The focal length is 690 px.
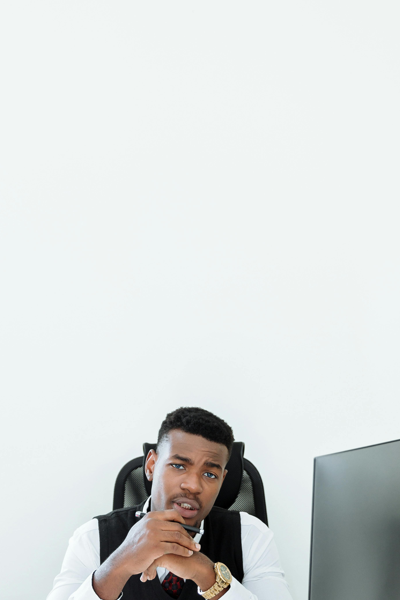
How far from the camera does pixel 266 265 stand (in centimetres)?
243

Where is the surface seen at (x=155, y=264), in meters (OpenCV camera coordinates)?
(-0.15, -0.12, 2.41)

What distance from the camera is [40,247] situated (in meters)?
2.39

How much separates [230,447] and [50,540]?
880 millimetres

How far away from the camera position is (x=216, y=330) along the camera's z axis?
240cm

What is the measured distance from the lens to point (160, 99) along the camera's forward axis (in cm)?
245

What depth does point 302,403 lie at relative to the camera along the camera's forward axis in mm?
2391

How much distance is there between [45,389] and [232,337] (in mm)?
666

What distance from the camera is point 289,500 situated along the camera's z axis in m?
2.36

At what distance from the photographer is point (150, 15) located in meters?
2.46

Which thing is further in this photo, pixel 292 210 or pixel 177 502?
pixel 292 210

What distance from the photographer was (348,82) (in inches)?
97.8

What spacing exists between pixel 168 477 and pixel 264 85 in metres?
1.45

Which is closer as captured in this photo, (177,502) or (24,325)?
(177,502)

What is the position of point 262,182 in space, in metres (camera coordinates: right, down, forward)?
(0.22, -0.41, 2.45)

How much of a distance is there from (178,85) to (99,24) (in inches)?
13.6

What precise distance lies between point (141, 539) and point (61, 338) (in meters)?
1.11

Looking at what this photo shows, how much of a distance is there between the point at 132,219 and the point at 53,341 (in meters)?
0.50

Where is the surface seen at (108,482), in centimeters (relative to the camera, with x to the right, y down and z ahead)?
(-31, 62, 233)

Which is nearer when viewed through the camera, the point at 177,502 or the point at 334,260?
the point at 177,502

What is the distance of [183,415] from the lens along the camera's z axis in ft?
5.88
